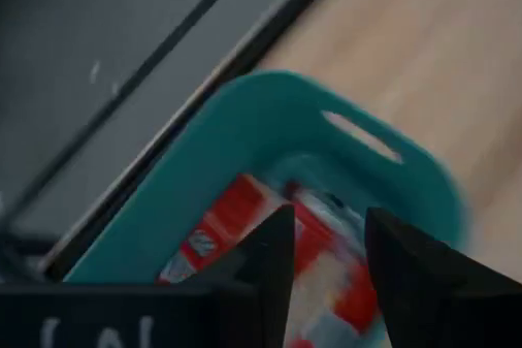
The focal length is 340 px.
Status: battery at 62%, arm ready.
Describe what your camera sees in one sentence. My dark gripper fingers are over a teal plastic container with a cut-out handle, holding red and white items, on a light wooden surface beside something dark grey.
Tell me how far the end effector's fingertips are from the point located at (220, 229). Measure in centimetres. 20.5
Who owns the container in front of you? I can't tell from the photo.
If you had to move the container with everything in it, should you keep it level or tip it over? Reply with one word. Level
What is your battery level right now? It's at 62%.
